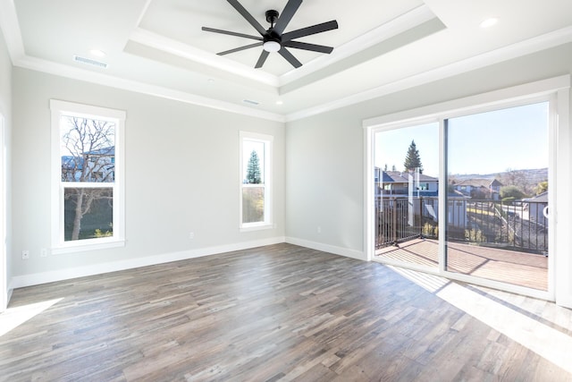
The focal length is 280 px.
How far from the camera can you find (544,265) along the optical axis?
318 centimetres

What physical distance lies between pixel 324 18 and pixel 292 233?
424 cm

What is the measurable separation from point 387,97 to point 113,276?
4.92m

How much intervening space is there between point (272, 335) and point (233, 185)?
3585 millimetres

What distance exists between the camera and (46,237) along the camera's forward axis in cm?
371

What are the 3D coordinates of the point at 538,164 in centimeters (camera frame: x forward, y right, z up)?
(321, 289, 31)

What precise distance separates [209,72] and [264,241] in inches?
138

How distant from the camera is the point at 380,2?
113 inches

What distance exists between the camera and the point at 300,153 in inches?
239

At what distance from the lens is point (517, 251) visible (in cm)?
339

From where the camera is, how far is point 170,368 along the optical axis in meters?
1.97

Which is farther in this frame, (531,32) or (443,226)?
(443,226)

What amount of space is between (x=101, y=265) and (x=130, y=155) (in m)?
1.69

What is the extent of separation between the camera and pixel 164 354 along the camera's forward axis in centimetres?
213

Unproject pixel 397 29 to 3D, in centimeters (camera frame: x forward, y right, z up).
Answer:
(322, 128, 185)

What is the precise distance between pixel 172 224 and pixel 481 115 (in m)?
4.86

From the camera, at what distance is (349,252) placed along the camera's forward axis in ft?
16.7

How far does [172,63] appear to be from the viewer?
3.78 meters

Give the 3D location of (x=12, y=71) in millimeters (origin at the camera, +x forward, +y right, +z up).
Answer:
(3443, -3368, 1472)

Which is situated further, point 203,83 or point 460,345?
point 203,83

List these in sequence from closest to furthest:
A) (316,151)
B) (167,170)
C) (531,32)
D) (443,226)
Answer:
(531,32) < (443,226) < (167,170) < (316,151)

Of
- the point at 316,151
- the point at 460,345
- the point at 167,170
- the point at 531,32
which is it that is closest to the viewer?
the point at 460,345

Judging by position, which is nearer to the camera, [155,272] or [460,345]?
[460,345]
